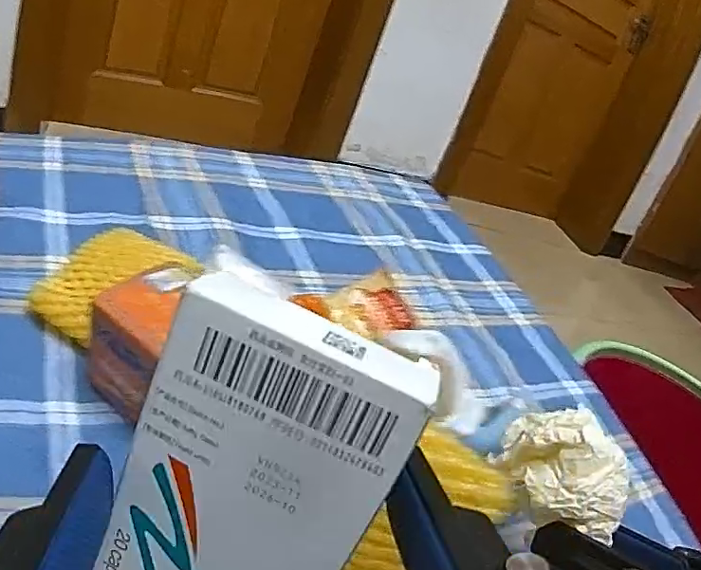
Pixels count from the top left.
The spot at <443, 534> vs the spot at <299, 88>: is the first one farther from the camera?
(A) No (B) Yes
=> (A)
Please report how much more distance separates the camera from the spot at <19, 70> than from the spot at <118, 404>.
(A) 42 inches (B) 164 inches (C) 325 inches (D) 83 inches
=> (A)
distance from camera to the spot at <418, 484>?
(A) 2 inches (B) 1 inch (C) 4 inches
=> (C)
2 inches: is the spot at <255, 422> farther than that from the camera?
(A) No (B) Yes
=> (B)
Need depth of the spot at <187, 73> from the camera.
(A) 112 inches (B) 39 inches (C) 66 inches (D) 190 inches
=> (C)
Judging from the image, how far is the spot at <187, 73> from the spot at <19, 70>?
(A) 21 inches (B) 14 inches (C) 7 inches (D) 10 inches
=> (A)
